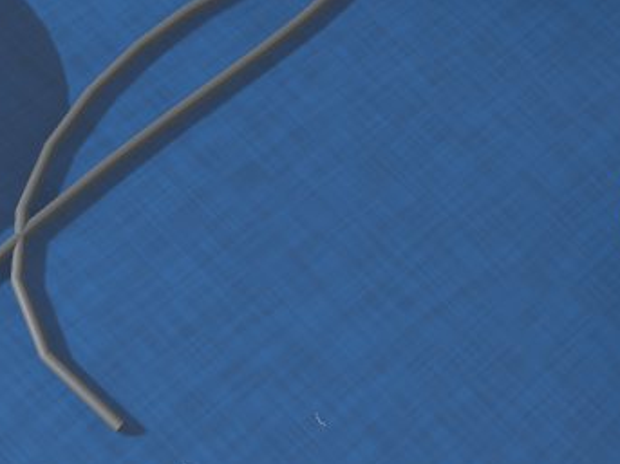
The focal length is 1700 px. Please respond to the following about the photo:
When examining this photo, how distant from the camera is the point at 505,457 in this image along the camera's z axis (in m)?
0.452

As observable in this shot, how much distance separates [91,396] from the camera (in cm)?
43.1

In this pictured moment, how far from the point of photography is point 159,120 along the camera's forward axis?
0.475 meters

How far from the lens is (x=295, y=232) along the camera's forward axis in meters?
0.471
